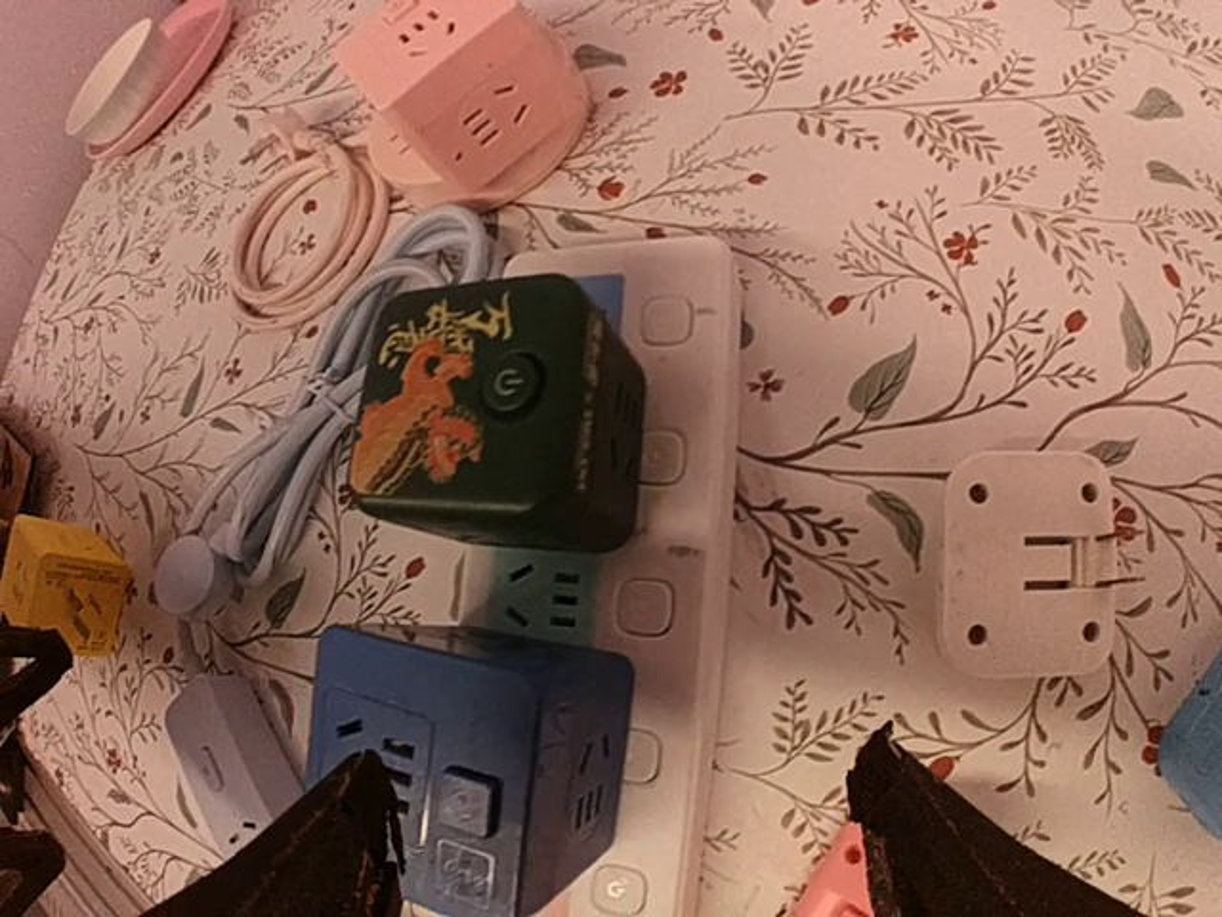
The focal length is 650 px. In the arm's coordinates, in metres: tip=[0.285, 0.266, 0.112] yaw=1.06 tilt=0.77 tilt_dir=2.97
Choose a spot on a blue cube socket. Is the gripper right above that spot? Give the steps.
Blue cube socket: pixel (499, 730)
Going straight down, the gripper lands at: (710, 721)
Offset right in the picture ≈ -0.029 m
Offset up in the picture ≈ 0.007 m
Picture right, in the arm's axes = (cos(yaw), sin(yaw)) = (cos(1.06), sin(1.06)) = (0.489, 0.872)
Picture up, in the arm's axes = (-sin(yaw), cos(yaw)) = (-0.872, 0.489)
Move = offset right × picture right + offset up × picture up = -0.029 × (0.489, 0.872) + 0.007 × (-0.872, 0.489) = (-0.020, -0.022) m
New position = tip + move = (0.285, 0.266) + (-0.020, -0.022) = (0.265, 0.244) m
Length of the move = √((-0.020)² + (-0.022)²) = 0.030 m
Lined up (within 0.02 m)? 0.030 ≥ 0.02, so no
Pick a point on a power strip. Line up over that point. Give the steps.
Power strip: pixel (669, 291)
Going straight down, the gripper lands at: (710, 721)
Offset right in the picture ≈ -0.005 m
Offset up in the picture ≈ 0.125 m
Picture right, in the arm's axes = (cos(yaw), sin(yaw)) = (cos(1.06), sin(1.06)) = (0.489, 0.872)
Picture up, in the arm's axes = (-sin(yaw), cos(yaw)) = (-0.872, 0.489)
Move = offset right × picture right + offset up × picture up = -0.005 × (0.489, 0.872) + 0.125 × (-0.872, 0.489) = (-0.111, 0.057) m
New position = tip + move = (0.285, 0.266) + (-0.111, 0.057) = (0.174, 0.323) m
Length of the move = √((-0.111)² + 0.057²) = 0.125 m
Already lined up (within 0.02 m)? 0.125 ≥ 0.02, so no
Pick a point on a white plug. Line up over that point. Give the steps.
White plug: pixel (1028, 564)
Going straight down, the gripper lands at: (710, 721)
Offset right in the picture ≈ 0.093 m
Offset up in the picture ≈ 0.035 m
Picture right, in the arm's axes = (cos(yaw), sin(yaw)) = (cos(1.06), sin(1.06)) = (0.489, 0.872)
Picture up, in the arm's axes = (-sin(yaw), cos(yaw)) = (-0.872, 0.489)
Move = offset right × picture right + offset up × picture up = 0.093 × (0.489, 0.872) + 0.035 × (-0.872, 0.489) = (0.015, 0.098) m
New position = tip + move = (0.285, 0.266) + (0.015, 0.098) = (0.300, 0.364) m
Length of the move = √(0.015² + 0.098²) = 0.099 m
Already lined up (within 0.02 m)? 0.099 ≥ 0.02, so no
